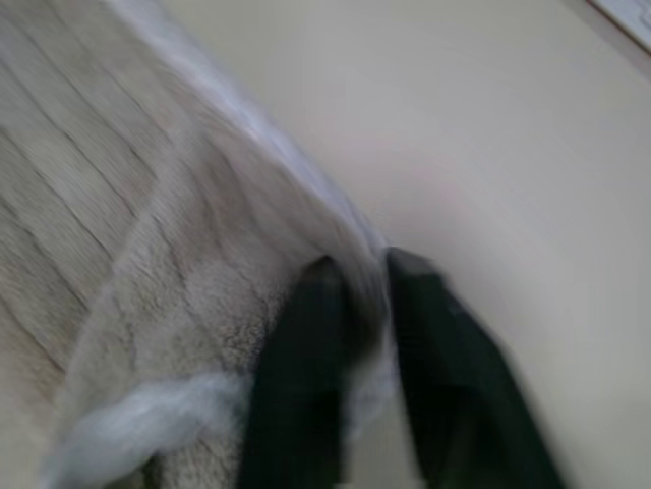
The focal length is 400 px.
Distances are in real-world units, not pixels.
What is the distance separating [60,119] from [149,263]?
5.6cm

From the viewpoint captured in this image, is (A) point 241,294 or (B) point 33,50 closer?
(A) point 241,294

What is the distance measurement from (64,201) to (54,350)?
1.54 inches

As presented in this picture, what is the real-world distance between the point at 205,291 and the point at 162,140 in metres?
0.046

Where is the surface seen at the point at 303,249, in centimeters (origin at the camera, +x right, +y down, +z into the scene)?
(-0.4, 0.1, 9.0)

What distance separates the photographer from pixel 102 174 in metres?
0.104

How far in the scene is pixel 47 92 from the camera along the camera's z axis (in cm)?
11.4

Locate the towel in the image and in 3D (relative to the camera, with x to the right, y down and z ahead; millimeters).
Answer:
(204,255), at (-26, 2, 91)

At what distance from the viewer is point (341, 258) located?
87mm

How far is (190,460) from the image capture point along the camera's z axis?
0.067 m

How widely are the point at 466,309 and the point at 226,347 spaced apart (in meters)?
0.046

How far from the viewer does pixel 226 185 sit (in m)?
0.097

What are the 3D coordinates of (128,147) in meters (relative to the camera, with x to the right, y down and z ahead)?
(-0.051, -0.026, 0.107)

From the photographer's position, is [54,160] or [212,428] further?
[54,160]

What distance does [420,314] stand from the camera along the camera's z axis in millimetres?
68

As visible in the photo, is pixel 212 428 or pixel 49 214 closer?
pixel 212 428

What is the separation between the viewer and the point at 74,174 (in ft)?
0.340

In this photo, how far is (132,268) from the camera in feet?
0.290
